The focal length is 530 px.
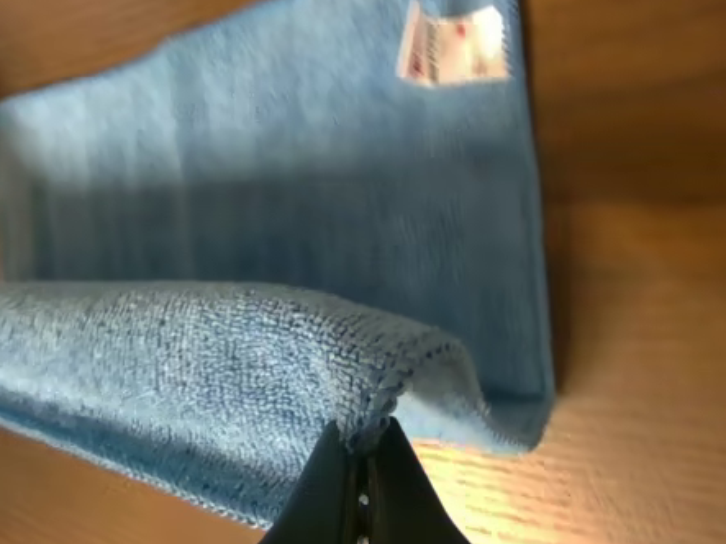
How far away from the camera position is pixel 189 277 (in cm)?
22.9

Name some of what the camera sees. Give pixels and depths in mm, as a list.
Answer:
- small white tag (451,43): 164 mm

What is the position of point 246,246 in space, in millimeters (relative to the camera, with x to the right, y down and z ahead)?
(-46, -10, 211)

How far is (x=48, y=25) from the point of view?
273 mm

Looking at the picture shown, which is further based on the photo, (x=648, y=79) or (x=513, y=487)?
(x=513, y=487)

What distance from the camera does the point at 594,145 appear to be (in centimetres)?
14.8

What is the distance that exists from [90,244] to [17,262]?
0.243 feet

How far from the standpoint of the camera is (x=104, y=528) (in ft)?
0.902

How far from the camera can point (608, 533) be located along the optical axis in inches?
6.00

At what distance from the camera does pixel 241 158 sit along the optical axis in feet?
0.690

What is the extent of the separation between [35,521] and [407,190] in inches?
11.92

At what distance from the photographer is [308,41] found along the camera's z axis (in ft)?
0.628

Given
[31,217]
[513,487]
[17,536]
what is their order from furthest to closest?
[17,536] > [31,217] > [513,487]

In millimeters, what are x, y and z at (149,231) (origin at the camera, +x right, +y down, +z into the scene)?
(-97, -18, 241)

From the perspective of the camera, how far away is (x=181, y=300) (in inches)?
5.82

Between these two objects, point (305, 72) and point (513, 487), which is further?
point (305, 72)

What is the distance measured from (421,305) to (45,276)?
0.224 m

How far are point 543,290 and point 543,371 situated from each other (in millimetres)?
24
